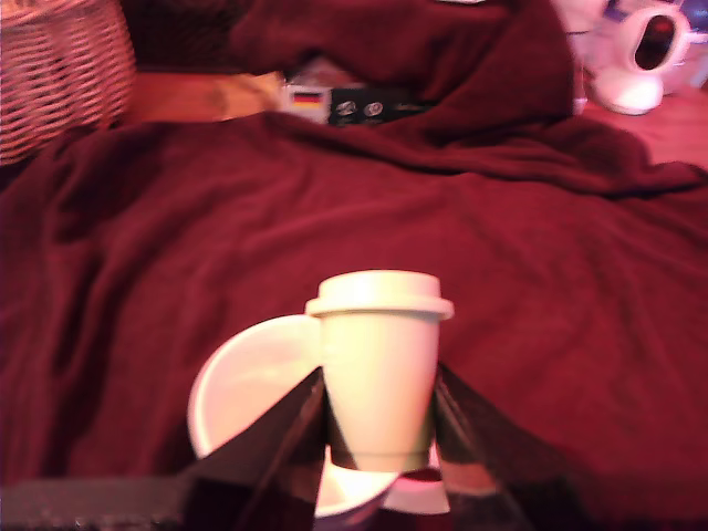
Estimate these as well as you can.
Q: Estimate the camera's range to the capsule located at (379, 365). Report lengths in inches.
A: 4.2 inches, roughly.
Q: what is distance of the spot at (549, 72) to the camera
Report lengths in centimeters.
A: Roughly 44.5 centimeters from the viewpoint.
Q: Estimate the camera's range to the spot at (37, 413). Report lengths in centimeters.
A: Maybe 23.5 centimeters.
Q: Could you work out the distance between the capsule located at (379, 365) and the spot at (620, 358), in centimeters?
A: My estimate is 27.5 centimeters.
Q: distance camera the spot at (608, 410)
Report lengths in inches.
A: It's 11.6 inches away.
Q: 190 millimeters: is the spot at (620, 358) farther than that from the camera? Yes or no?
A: yes
